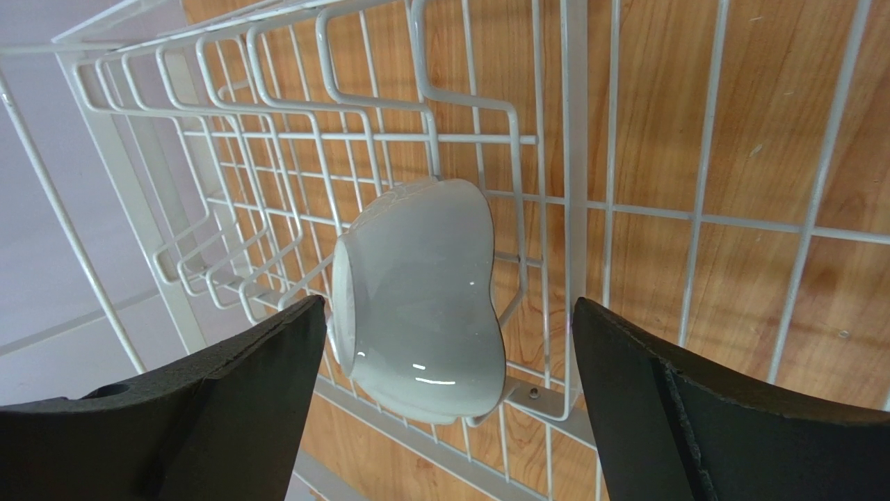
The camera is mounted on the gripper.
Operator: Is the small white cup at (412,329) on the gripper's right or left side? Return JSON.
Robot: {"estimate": "left"}
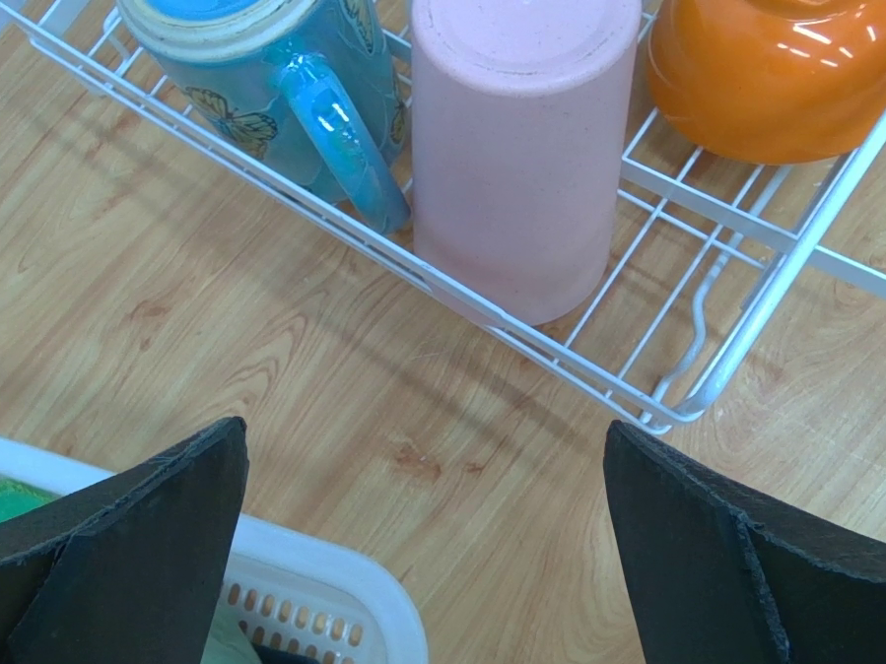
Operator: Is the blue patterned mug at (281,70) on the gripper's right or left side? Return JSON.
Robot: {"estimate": "left"}
